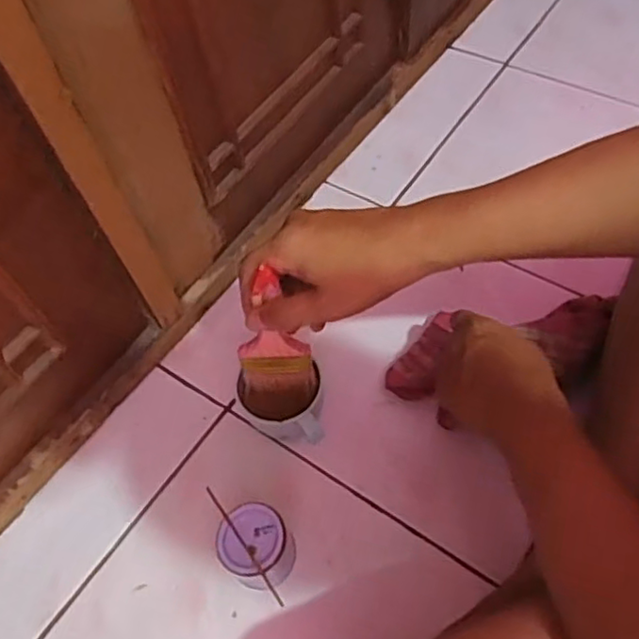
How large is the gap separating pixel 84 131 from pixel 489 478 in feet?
1.430

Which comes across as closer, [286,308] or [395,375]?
[286,308]

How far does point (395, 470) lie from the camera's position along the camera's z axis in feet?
1.888

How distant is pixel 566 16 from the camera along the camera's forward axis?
883 millimetres

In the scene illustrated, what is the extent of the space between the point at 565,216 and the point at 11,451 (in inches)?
19.01

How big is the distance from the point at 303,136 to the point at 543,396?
1.342 feet

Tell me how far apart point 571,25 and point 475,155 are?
0.279m

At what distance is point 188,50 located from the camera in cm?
51.1

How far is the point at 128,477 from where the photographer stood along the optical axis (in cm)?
58.8

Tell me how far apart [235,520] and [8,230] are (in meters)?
0.278

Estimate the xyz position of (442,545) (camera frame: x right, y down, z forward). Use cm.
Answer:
(10.4, 19.1, 53.7)

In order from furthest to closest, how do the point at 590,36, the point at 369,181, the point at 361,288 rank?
the point at 590,36
the point at 369,181
the point at 361,288

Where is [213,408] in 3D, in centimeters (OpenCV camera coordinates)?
(-10.4, 8.8, 62.3)

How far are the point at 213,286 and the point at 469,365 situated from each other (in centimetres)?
30.3

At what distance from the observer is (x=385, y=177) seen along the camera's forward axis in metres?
0.763

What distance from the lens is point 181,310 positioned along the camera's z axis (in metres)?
0.639

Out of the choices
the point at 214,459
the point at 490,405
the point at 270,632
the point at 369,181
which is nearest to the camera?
the point at 490,405

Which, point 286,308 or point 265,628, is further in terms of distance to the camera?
point 265,628

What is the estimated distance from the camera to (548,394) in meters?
0.449

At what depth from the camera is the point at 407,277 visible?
39.8 cm

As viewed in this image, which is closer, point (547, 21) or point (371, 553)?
point (371, 553)

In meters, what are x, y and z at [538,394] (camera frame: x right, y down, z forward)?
(0.156, 0.053, 0.451)

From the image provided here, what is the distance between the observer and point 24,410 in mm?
542
